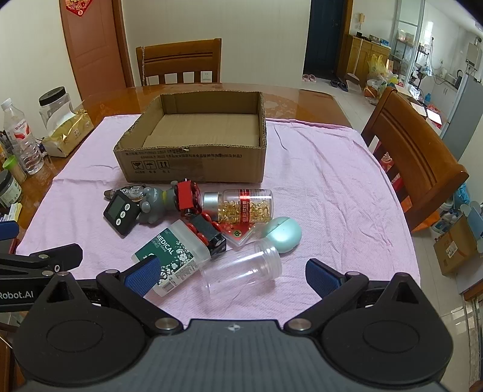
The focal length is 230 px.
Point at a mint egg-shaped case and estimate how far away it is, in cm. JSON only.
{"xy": [284, 234], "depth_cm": 29.9}
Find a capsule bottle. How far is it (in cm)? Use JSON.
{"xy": [246, 206], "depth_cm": 29.2}
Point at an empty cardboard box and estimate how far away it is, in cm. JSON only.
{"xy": [193, 164], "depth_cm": 35.1}
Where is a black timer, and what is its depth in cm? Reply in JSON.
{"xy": [121, 216], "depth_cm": 32.2}
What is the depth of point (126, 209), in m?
0.323
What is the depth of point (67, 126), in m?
0.446
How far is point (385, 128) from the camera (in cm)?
51.1
